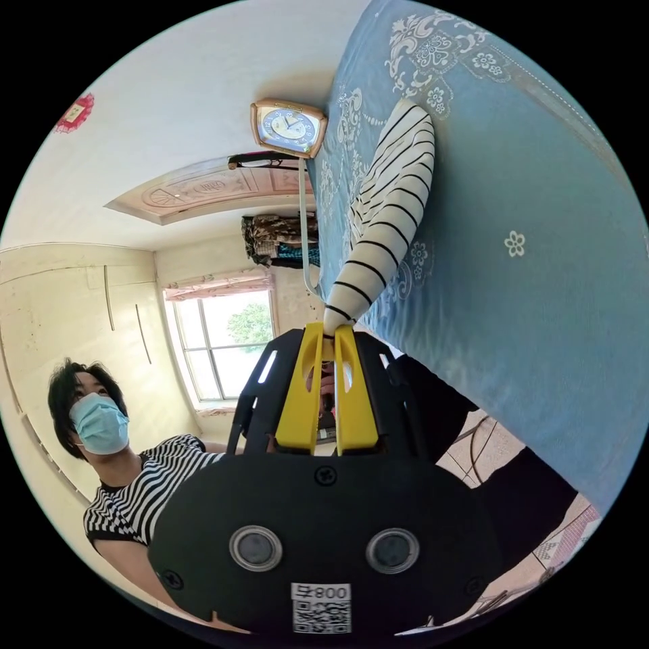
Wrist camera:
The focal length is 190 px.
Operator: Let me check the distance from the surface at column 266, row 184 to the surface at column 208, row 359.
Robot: Just about 3.89 m.
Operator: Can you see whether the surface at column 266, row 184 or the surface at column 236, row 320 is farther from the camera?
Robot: The surface at column 236, row 320 is further away.
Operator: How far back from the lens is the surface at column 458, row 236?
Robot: Estimated at 0.19 m.
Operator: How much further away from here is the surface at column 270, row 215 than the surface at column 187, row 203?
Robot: The gap is 0.70 m.
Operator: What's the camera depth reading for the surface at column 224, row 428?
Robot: 4.01 m.
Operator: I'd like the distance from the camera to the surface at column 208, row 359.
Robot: Somewhere near 3.96 m.
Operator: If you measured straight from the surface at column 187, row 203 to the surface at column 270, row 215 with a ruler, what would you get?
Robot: I'd say 1.15 m.
